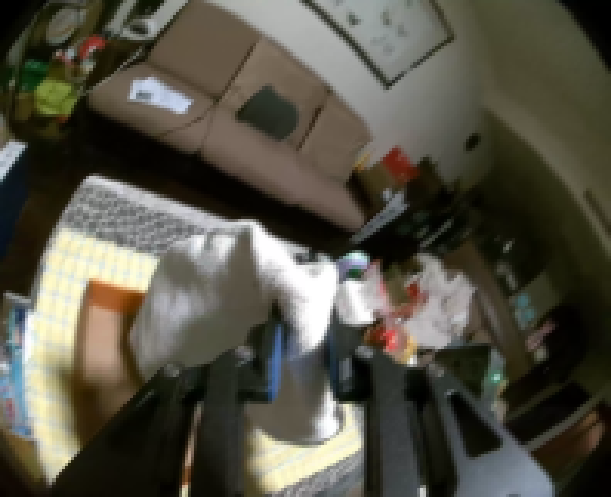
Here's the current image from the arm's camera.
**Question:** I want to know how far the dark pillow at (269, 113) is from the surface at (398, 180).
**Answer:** 1.5 m

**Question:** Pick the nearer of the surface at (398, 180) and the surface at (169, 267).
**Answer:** the surface at (169, 267)

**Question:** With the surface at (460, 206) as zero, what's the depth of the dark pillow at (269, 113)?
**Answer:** -1.5 m

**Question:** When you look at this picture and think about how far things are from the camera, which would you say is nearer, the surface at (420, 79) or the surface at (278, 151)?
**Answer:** the surface at (278, 151)

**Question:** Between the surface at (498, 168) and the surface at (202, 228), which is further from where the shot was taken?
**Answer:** the surface at (498, 168)

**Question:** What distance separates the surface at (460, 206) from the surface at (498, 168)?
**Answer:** 1.0 m

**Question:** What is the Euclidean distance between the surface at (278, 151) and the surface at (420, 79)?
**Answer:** 1.5 m

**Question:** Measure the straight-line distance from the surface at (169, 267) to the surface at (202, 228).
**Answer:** 0.5 m

